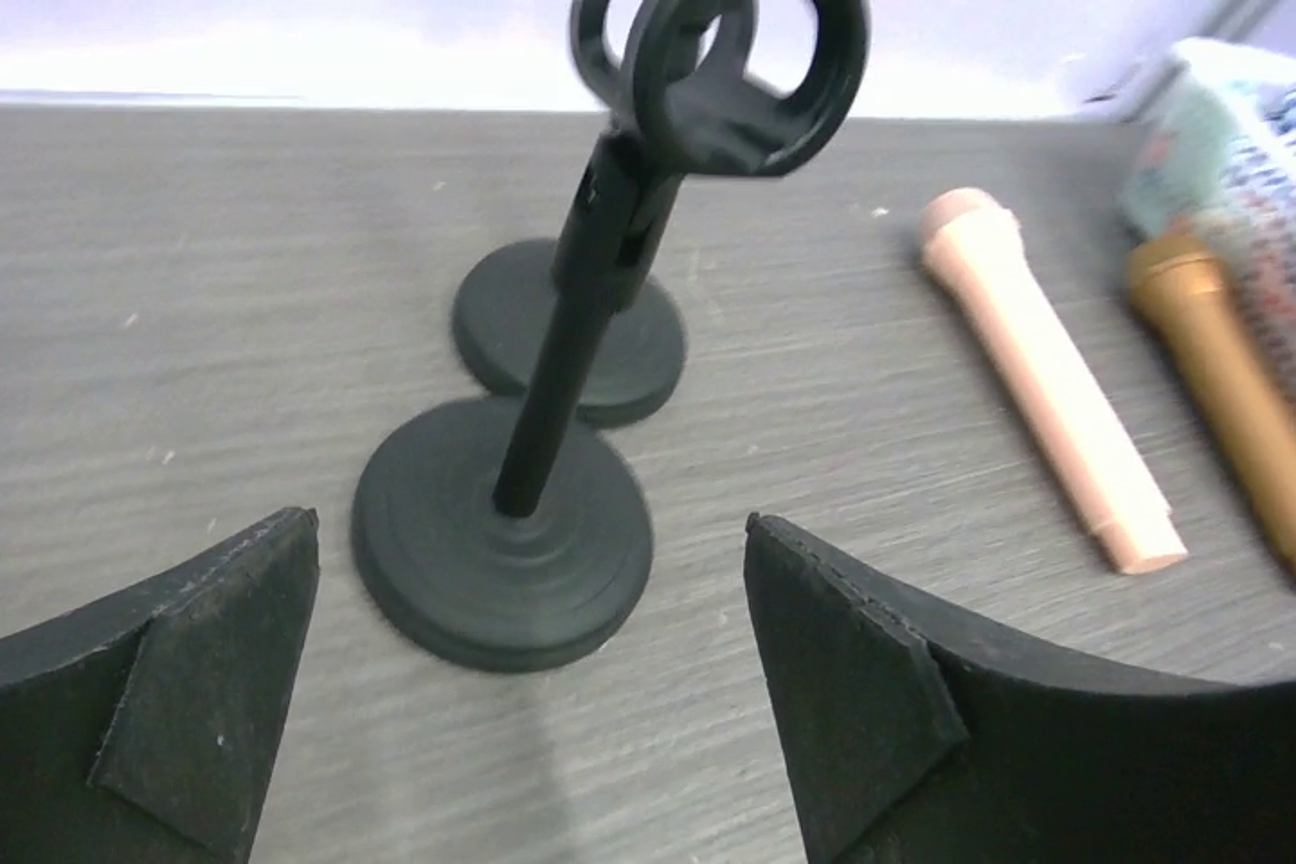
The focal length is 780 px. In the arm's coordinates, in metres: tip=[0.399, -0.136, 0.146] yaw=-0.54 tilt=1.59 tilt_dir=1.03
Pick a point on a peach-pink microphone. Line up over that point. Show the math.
Peach-pink microphone: pixel (971, 229)
Spot straight below the gripper: (453, 756)
Offset right in the image ≈ 0.262 m
Offset up in the image ≈ 0.285 m
Image right, in the arm's axes = (cos(yaw), sin(yaw)) = (cos(-0.54), sin(-0.54)) = (0.858, -0.514)
Image up, in the arm's axes = (-sin(yaw), cos(yaw)) = (0.514, 0.858)
Move = offset right × image right + offset up × image up = 0.262 × (0.858, -0.514) + 0.285 × (0.514, 0.858) = (0.371, 0.110) m
Goal = tip + move = (0.399, -0.136) + (0.371, 0.110) = (0.770, -0.026) m
Length of the move = √(0.371² + 0.110²) = 0.387 m
Lined up already (within 0.02 m)? 0.387 ≥ 0.02, so no
